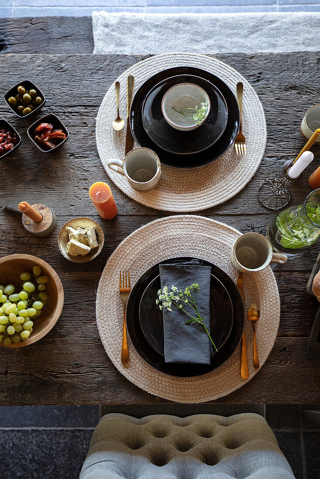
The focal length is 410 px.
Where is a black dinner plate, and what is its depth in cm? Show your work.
Pixel: (160, 359)
Opposite edges: (127, 322), (244, 325)
Size in the image = √((244 − 127)² + (325 − 322)²) = 117 px
Physical size ≈ 24.9 cm
Depth = focal length × physical size ÷ size in the image = 410 × 24.9 ÷ 117 = 87.3 cm
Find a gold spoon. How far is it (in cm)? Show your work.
Pixel: (253, 320)
Opposite edges: (252, 302), (256, 369)
Size in the image = √((256 − 252)² + (369 − 302)²) = 67 px
Physical size ≈ 14.3 cm
Depth = focal length × physical size ÷ size in the image = 410 × 14.3 ÷ 67 = 87.5 cm
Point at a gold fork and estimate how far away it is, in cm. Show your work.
Pixel: (124, 298)
Opposite edges: (124, 363), (125, 271)
Size in the image = √((125 − 124)² + (363 − 271)²) = 92 px
Physical size ≈ 20.3 cm
Depth = focal length × physical size ÷ size in the image = 410 × 20.3 ÷ 92 = 90.5 cm
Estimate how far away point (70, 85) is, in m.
0.997
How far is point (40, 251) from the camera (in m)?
0.934
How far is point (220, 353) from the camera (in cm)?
85.3
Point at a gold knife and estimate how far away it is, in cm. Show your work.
Pixel: (243, 346)
Opposite edges: (240, 272), (245, 379)
Size in the image = √((245 − 240)² + (379 − 272)²) = 107 px
Physical size ≈ 22.6 cm
Depth = focal length × physical size ÷ size in the image = 410 × 22.6 ÷ 107 = 86.6 cm
